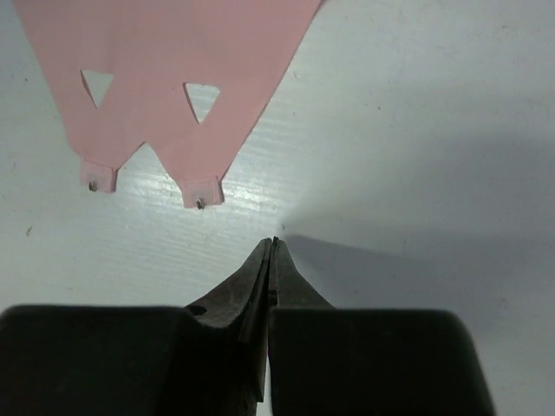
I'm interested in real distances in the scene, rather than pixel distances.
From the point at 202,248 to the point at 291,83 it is 9 cm.
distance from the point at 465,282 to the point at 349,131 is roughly 8 cm
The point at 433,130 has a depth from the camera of 14 cm.
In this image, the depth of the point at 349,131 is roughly 14 cm.
